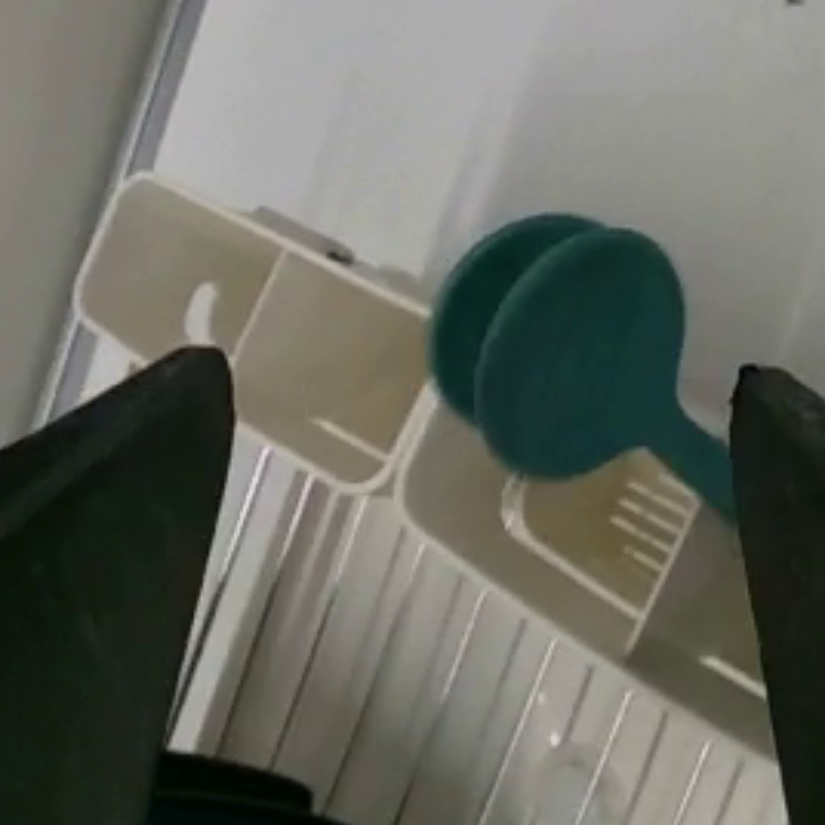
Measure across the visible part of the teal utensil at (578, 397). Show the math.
Physical span ≈ 3.8 cm
Edges: (481, 425), (679, 370)
Span in pixels = √((679 − 481)² + (425 − 370)²) = 205 px
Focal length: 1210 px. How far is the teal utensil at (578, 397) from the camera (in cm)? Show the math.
Distance from the camera = focal length × physical span ÷ span in pixels = 1210 × 3.8 ÷ 205 = 22.4 cm
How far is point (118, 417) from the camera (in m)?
0.118
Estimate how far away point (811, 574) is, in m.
0.105
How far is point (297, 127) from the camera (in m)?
0.558
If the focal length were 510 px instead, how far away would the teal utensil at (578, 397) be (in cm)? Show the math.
Distance from the camera = focal length × physical span ÷ span in pixels = 510 × 3.8 ÷ 205 = 9.5 cm
